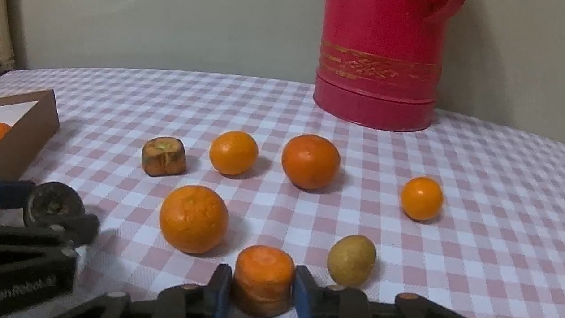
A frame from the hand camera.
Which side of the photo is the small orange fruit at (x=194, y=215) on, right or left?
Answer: Left
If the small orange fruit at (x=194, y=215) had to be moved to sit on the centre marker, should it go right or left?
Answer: Right
